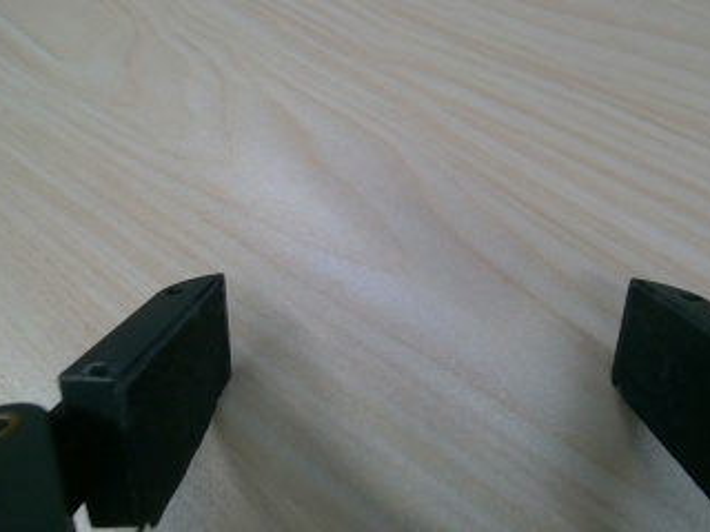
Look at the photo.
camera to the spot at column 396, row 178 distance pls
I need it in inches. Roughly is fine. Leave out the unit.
5
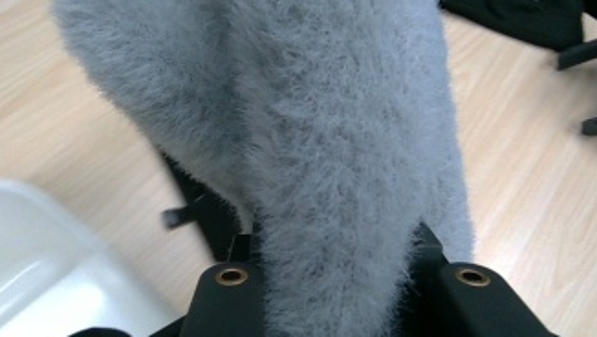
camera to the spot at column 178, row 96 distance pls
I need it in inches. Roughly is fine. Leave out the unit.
4
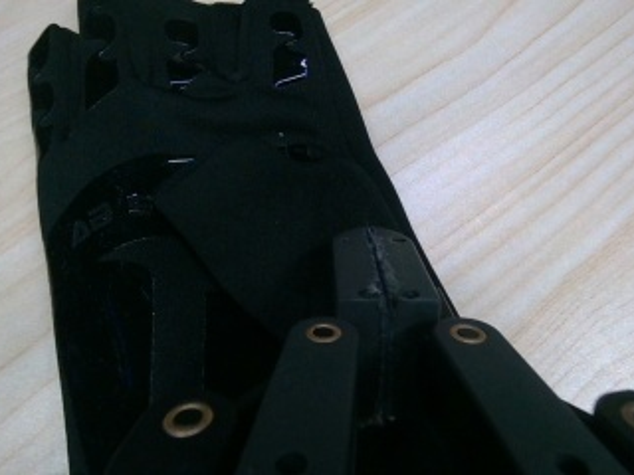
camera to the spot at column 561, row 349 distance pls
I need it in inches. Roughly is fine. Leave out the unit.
4
